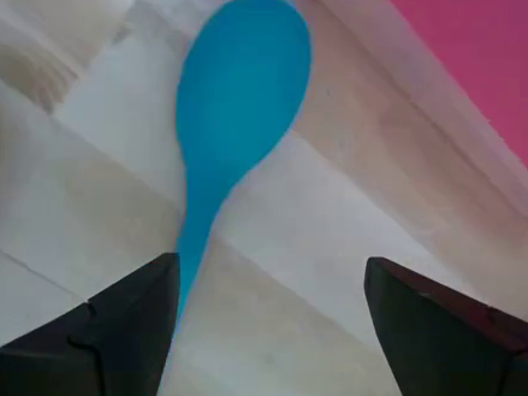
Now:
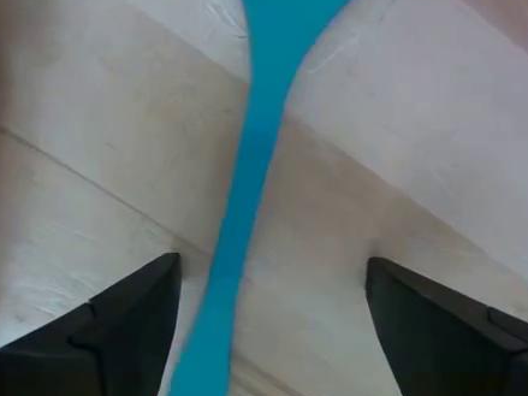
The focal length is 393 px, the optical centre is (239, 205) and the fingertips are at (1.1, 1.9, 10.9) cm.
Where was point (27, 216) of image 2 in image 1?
out of view
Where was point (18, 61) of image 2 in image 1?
out of view
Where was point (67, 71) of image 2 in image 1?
[36, 194]
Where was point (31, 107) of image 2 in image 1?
[1, 221]
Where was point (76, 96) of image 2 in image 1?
[42, 215]
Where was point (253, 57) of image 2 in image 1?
[188, 189]
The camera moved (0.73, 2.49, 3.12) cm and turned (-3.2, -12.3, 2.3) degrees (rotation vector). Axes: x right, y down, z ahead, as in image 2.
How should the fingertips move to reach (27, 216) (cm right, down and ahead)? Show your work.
Match in image 1: out of view, so can't triangulate
Depth by eye ≈ 10.9 cm
Right of the camera = (x − centre x) × depth ÷ focal length = (27 − 239) × 10.9 ÷ 393 = -5.9 cm
Down from the camera = (y − centre y) × depth ÷ focal length = (216 − 205) × 10.9 ÷ 393 = 0.3 cm
Offset = (right, down, depth) − fingertips = (-5.9, 0.3, 10.9) − (1.1, 1.9, 10.9) = (-7.0, -1.6, 0.0) cm
Would closing now pinch that exact spot? no
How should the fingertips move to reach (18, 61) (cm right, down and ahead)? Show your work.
Match in image 1: out of view, so can't triangulate
Depth by eye ≈ 9.8 cm
Right of the camera = (x − centre x) × depth ÷ focal length = (18 − 239) × 9.8 ÷ 393 = -5.5 cm
Down from the camera = (y − centre y) × depth ÷ focal length = (61 − 205) × 9.8 ÷ 393 = -3.6 cm
Offset = (right, down, depth) − fingertips = (-5.5, -3.6, 9.8) − (1.1, 1.9, 10.9) = (-6.6, -5.5, -1.1) cm
Would closing now pinch that exact spot? no
